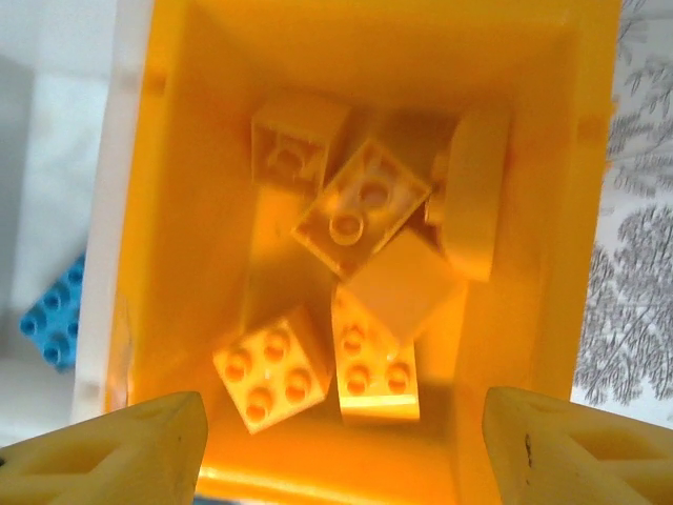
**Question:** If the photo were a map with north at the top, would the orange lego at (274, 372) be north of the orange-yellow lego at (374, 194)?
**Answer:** no

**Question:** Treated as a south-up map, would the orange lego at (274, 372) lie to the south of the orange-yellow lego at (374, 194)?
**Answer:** no

